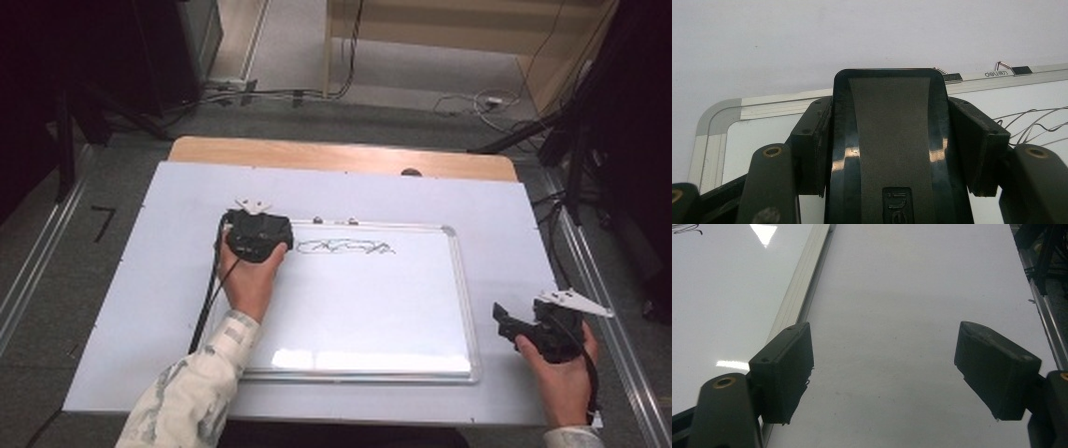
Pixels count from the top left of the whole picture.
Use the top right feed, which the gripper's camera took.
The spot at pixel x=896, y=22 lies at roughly 227 millimeters from the camera.
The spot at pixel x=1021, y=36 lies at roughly 241 millimeters from the camera.
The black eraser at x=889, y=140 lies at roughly 76 millimeters from the camera.
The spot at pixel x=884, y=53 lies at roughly 202 millimeters from the camera.
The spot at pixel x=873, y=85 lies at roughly 87 millimeters from the camera.
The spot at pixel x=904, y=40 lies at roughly 214 millimeters from the camera.
